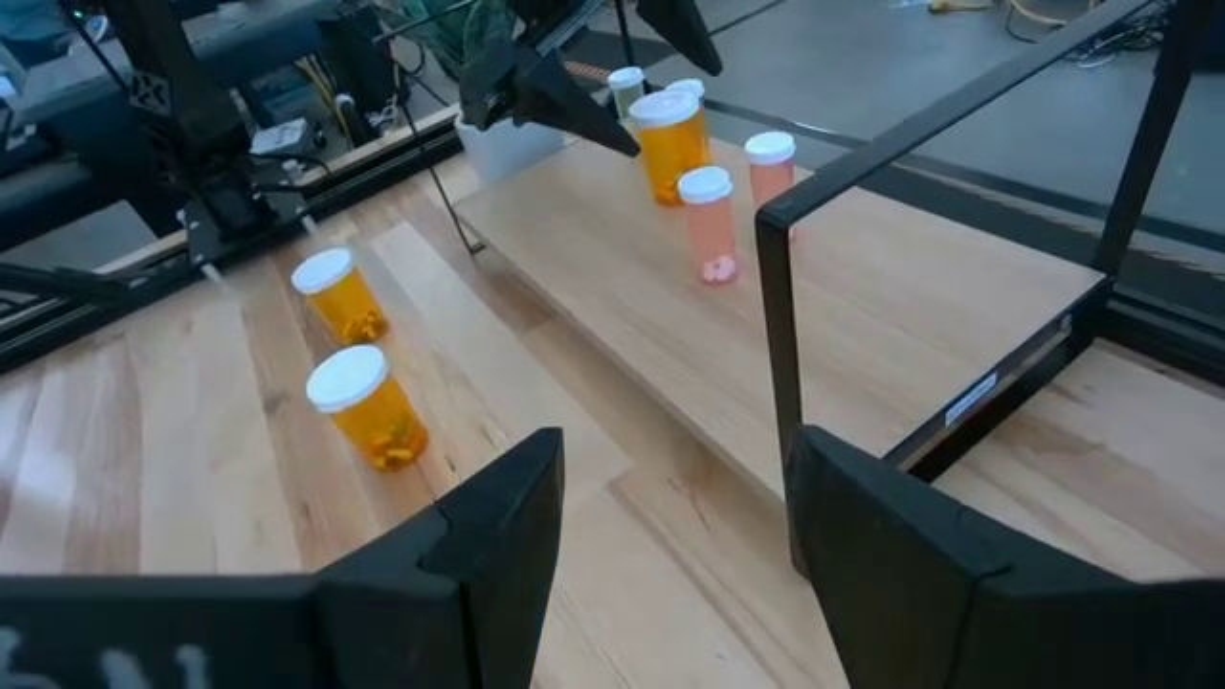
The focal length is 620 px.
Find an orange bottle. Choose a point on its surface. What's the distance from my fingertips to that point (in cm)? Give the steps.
Where the fingertips would meet: at (681, 453), depth ~ 10.9 cm
Orange bottle: at (670, 142), depth ~ 40.3 cm
Forward = object depth - fingertip depth = 40.3 - 10.9 = 29.4 cm
Right of the fingertips ~ 2.2 cm
Down from the fingertips ~ -15.1 cm
Total distance = sqrt(forward**2 + right**2 + down**2) = sqrt(29.4**2 + 2.2**2 + (-15.1)**2) = 33.1 cm
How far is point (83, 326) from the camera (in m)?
0.61
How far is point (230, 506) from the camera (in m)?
0.39
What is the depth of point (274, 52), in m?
0.95
